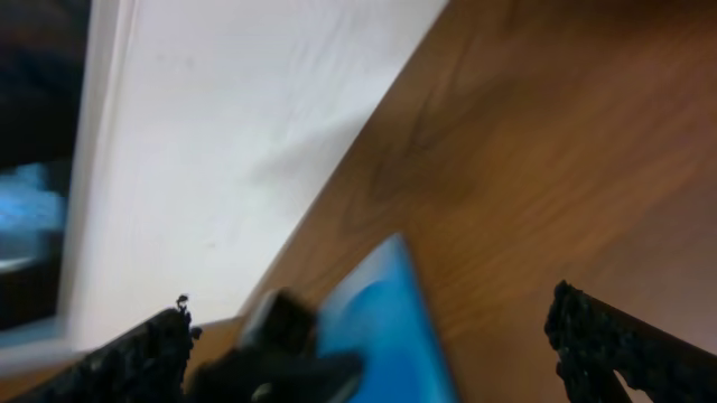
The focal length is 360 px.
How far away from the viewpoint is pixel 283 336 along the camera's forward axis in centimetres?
25.6

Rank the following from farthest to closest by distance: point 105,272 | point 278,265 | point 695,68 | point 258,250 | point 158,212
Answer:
point 278,265 > point 258,250 > point 105,272 > point 158,212 > point 695,68

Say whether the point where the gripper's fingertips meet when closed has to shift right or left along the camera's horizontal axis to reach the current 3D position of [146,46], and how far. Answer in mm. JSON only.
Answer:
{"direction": "left", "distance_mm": 206}

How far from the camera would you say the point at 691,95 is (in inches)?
12.32

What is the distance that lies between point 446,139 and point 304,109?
0.667ft

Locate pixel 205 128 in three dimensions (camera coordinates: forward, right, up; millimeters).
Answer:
(461, -190, 92)

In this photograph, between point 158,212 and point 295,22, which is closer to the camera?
point 295,22

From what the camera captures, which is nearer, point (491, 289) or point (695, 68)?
point (695, 68)

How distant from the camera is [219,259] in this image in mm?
699

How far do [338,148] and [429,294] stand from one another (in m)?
0.280

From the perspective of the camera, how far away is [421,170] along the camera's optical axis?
52.5cm

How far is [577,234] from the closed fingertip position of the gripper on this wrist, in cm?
36.4

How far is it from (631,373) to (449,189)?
1.422ft

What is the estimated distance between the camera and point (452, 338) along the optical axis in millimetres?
483

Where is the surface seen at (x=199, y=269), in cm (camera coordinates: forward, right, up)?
(69.5, -29.8, -13.3)

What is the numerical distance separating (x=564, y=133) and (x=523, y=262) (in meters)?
0.149

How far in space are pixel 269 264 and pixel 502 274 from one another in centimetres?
53.1

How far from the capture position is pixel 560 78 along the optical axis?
0.391 meters

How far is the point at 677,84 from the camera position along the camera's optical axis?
32.0 cm

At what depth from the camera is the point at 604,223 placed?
1.176 ft

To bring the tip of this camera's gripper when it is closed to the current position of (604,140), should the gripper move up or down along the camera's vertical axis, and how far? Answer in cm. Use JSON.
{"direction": "up", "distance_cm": 9.4}

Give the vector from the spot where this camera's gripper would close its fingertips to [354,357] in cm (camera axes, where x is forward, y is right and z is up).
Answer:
(7.8, 0.0, -4.1)

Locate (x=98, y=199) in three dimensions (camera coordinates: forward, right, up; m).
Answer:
(0.461, -0.329, 0.000)

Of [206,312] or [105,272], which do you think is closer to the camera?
[105,272]

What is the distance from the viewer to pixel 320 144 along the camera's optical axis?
1.933 feet

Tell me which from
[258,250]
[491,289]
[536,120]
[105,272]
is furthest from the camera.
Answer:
[258,250]
